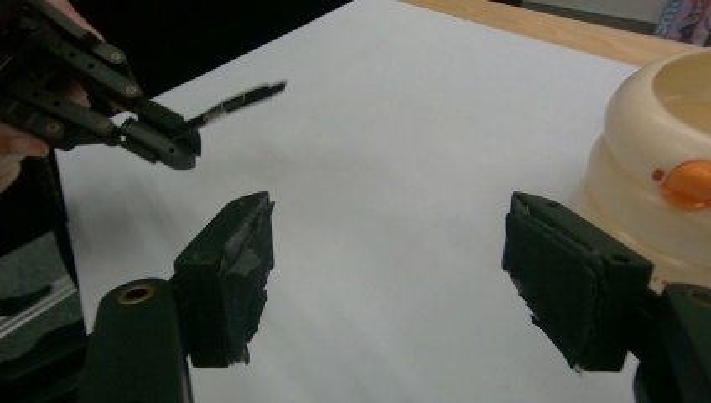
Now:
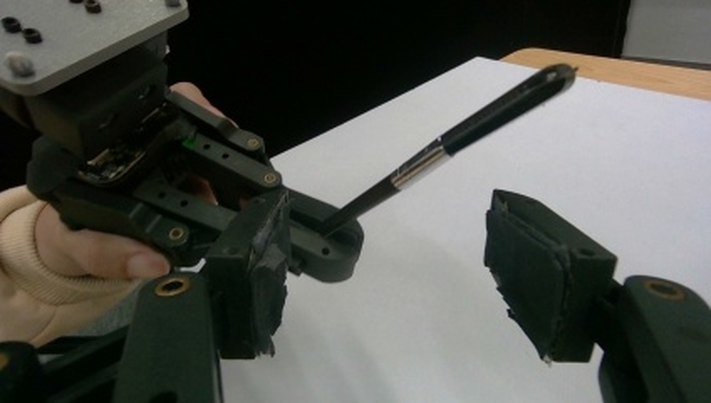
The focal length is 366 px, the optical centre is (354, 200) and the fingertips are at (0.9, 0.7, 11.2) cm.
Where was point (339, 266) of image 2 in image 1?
[183, 161]
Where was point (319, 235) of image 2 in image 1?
[168, 139]
